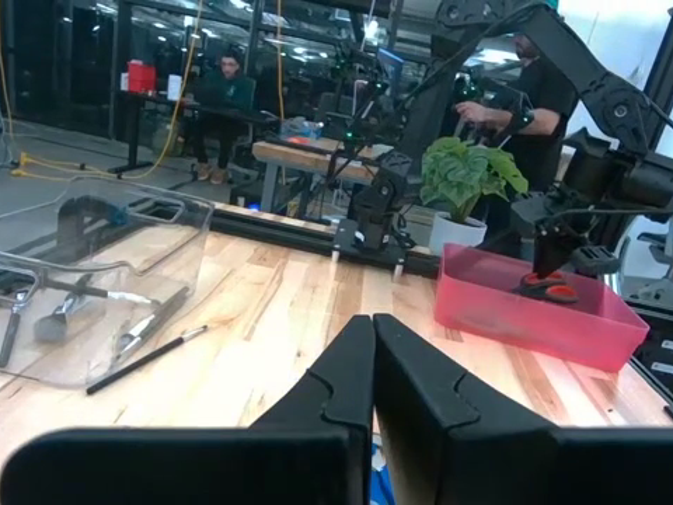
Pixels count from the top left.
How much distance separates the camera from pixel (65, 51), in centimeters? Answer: Its depth is about 432.1 cm.
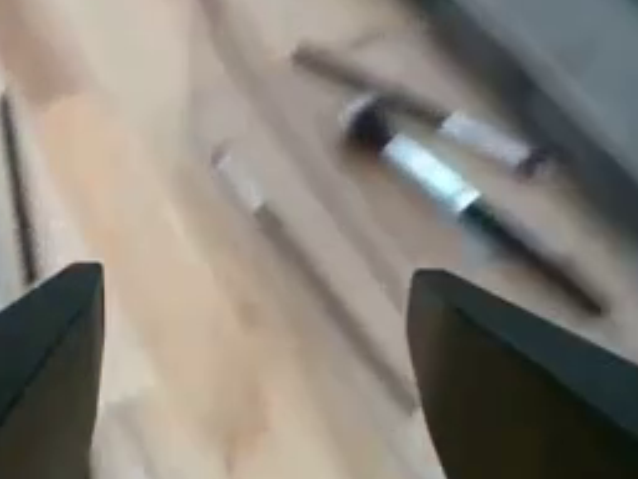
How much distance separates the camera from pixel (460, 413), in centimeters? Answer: Its depth is about 9.5 cm.
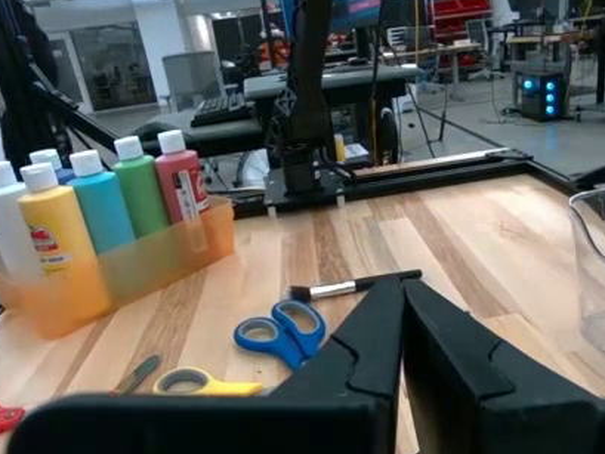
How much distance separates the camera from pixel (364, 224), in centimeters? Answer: Its depth is about 65.0 cm.
